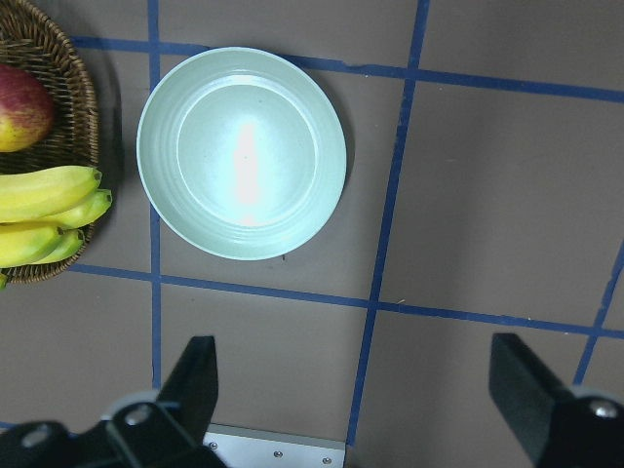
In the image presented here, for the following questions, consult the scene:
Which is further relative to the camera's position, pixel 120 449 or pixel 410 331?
pixel 410 331

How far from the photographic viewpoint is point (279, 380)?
534 millimetres

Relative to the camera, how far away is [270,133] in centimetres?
43.4

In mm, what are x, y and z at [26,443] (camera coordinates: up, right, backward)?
(-42, -58, -90)

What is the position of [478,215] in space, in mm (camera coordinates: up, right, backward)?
(17, 157, -453)

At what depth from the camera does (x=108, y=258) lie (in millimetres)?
495

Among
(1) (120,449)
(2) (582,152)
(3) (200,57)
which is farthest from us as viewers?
(2) (582,152)

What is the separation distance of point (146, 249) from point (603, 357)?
1.667ft

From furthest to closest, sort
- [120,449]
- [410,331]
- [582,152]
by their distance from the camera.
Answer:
[410,331] > [582,152] > [120,449]

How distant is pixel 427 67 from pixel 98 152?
1.078 feet

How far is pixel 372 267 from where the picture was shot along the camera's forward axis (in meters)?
0.48

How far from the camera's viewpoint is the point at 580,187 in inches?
17.19

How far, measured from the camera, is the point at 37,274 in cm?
46.5

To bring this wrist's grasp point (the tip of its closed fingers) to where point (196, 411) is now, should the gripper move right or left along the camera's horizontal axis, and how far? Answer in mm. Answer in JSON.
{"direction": "left", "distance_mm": 44}

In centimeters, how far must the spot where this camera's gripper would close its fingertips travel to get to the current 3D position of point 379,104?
31.2

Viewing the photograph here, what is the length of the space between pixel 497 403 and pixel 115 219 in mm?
439

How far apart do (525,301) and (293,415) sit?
296 millimetres

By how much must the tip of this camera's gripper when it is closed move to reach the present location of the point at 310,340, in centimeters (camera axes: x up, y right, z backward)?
(-8.3, -2.2, -35.4)

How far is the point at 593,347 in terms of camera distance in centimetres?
49.2

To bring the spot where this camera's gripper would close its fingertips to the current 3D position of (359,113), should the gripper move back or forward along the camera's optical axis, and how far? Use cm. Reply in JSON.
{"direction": "forward", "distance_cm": 26.9}

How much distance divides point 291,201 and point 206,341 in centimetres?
32.0

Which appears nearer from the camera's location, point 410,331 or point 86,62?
point 86,62

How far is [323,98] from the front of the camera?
1.320ft

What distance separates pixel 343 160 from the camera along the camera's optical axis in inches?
16.49

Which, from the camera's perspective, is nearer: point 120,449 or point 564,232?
point 120,449

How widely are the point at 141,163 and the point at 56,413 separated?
0.37 m

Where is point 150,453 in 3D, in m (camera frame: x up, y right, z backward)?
(-0.041, -0.031, -0.084)
